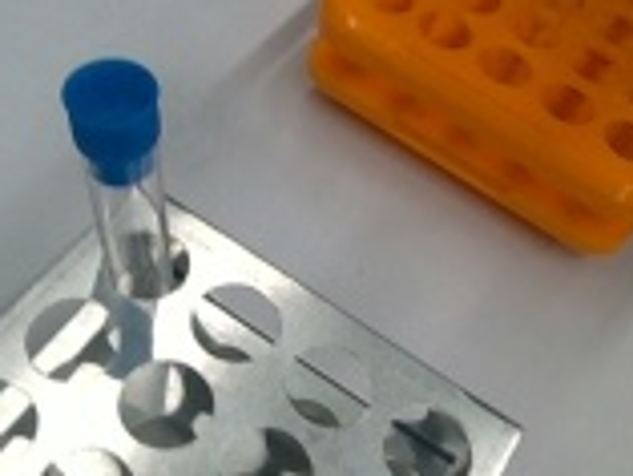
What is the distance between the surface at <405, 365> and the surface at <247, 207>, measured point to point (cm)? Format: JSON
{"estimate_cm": 11.8}
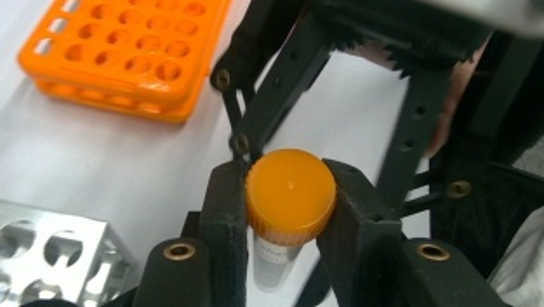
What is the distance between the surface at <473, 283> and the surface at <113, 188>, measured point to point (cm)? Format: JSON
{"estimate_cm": 24.9}
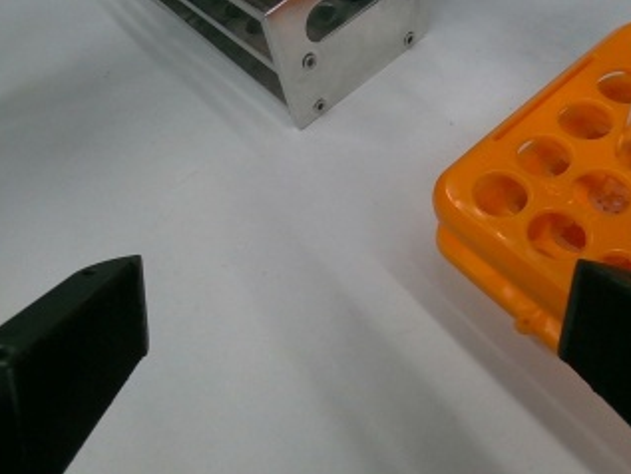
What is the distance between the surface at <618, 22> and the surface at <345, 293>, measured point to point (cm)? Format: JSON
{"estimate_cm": 21.7}
